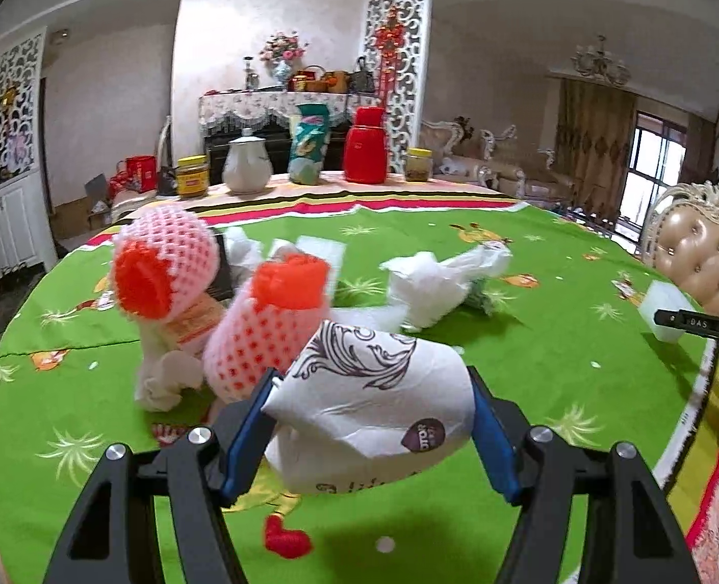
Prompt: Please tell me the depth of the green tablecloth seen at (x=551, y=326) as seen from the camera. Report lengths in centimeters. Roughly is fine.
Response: 30 cm

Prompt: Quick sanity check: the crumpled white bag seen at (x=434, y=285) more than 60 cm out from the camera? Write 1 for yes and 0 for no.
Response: 0

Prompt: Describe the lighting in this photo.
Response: Indoor light, with a bright window at right

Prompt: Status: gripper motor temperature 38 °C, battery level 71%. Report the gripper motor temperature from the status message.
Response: The gripper motor temperature is 38 °C.

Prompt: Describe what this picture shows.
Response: A two-jawed gripper holds a crumpled white printed paper item over a table with a green patterned cloth, with pink foam netting, crumpled white material and several containers on the table and a furnished room behind.

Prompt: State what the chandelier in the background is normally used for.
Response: Lighting a room

